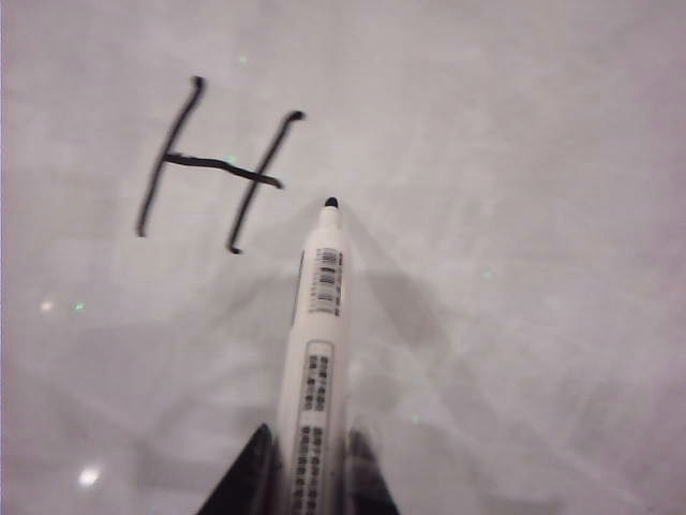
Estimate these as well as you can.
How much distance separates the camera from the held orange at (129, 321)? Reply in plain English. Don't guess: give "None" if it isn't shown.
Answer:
None
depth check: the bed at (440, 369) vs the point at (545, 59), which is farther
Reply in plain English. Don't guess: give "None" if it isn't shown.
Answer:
None
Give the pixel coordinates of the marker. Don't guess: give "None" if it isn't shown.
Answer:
(316, 333)
